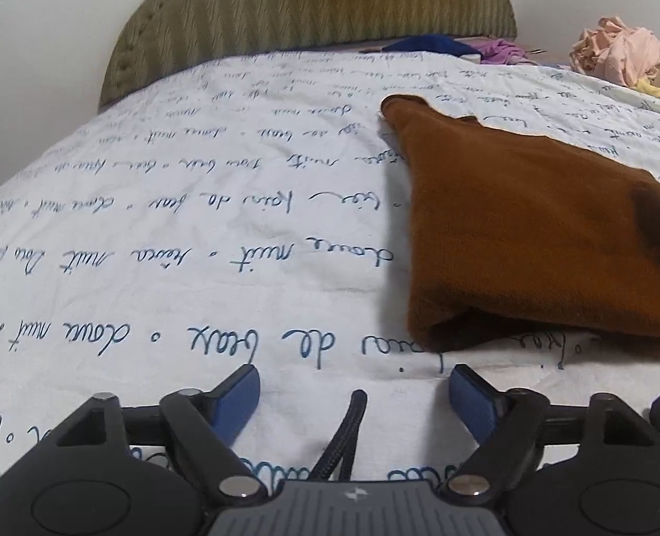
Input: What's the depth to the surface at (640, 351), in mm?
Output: Around 152 millimeters.
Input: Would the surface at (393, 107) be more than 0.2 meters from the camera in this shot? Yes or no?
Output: yes
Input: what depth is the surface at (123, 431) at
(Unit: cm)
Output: Close to 7.4 centimeters.
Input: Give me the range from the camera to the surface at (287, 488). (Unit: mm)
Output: That's 60 millimeters.
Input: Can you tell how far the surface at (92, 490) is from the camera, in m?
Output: Roughly 0.053 meters from the viewpoint.
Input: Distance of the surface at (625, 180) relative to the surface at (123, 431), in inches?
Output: roughly 11.5 inches
